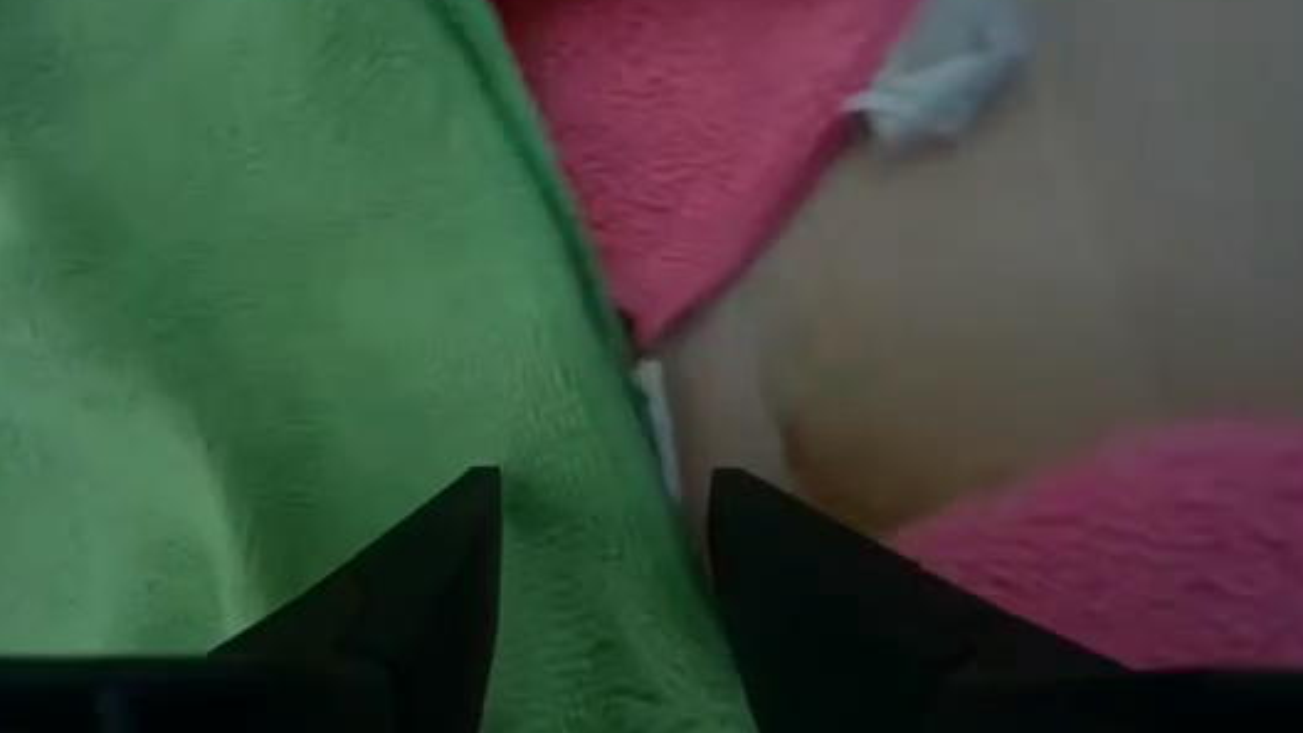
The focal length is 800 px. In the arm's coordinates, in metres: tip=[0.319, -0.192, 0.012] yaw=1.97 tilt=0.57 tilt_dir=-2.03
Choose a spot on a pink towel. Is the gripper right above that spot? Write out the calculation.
Pink towel: pixel (704, 33)
Spot straight below the gripper: (634, 509)
Gap right in the image ≈ 0.011 m
Gap up in the image ≈ 0.069 m
Image right, in the arm's axes = (cos(yaw), sin(yaw)) = (cos(1.97), sin(1.97)) = (-0.389, 0.921)
Image up, in the arm's axes = (-sin(yaw), cos(yaw)) = (-0.921, -0.389)
Move = gap right × image right + gap up × image up = 0.011 × (-0.389, 0.921) + 0.069 × (-0.921, -0.389) = (-0.068, -0.017) m
New position = tip + move = (0.319, -0.192) + (-0.068, -0.017) = (0.251, -0.209) m
Length of the move = √((-0.068)² + (-0.017)²) = 0.070 m
Lined up (within 0.02 m)? 0.070 ≥ 0.02, so no
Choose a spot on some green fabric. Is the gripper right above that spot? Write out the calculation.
Green fabric: pixel (173, 265)
Spot straight below the gripper: (634, 509)
Gap right in the image ≈ -0.083 m
Gap up in the image ≈ 0.042 m
Image right, in the arm's axes = (cos(yaw), sin(yaw)) = (cos(1.97), sin(1.97)) = (-0.389, 0.921)
Image up, in the arm's axes = (-sin(yaw), cos(yaw)) = (-0.921, -0.389)
Move = gap right × image right + gap up × image up = -0.083 × (-0.389, 0.921) + 0.042 × (-0.921, -0.389) = (-0.006, -0.093) m
New position = tip + move = (0.319, -0.192) + (-0.006, -0.093) = (0.313, -0.285) m
Length of the move = √((-0.006)² + (-0.093)²) = 0.093 m
Lined up (within 0.02 m)? 0.093 ≥ 0.02, so no
